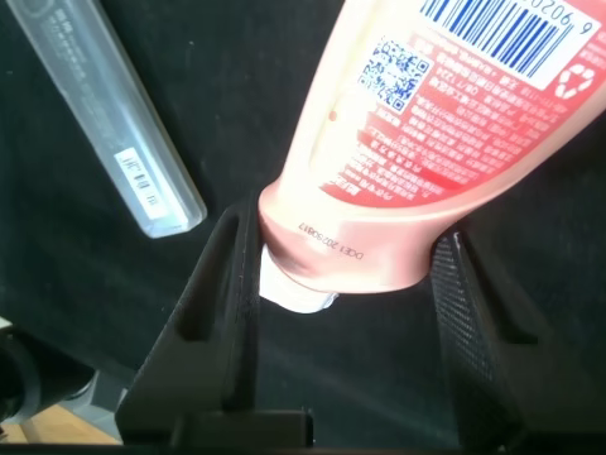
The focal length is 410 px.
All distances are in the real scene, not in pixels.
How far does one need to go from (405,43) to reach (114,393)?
40.1cm

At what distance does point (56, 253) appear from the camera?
0.880 ft

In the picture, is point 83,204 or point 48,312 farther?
point 48,312

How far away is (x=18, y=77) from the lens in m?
0.204

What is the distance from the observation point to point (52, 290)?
11.59 inches

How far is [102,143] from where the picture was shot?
18.4 cm

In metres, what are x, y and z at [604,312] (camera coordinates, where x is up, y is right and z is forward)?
(-0.029, 0.104, 0.137)

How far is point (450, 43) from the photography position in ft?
0.256

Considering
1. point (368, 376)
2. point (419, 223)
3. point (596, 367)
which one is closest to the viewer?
point (419, 223)

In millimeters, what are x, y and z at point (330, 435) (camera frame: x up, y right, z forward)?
(-126, 17, 246)

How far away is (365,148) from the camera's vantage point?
0.310 feet

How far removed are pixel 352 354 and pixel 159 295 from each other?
12.0 cm

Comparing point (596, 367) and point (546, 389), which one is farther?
point (596, 367)

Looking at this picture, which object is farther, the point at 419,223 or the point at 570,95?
the point at 419,223

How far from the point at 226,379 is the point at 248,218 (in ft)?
0.162

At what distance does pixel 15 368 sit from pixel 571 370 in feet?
1.288

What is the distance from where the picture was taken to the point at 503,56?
7.7cm

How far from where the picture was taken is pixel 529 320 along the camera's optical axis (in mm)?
90

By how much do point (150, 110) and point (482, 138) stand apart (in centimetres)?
14.0

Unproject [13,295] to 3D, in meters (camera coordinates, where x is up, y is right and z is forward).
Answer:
(-0.054, -0.229, 0.326)

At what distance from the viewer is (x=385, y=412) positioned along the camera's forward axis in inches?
8.38

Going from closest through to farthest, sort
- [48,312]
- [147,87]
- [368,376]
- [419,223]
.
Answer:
1. [419,223]
2. [147,87]
3. [368,376]
4. [48,312]
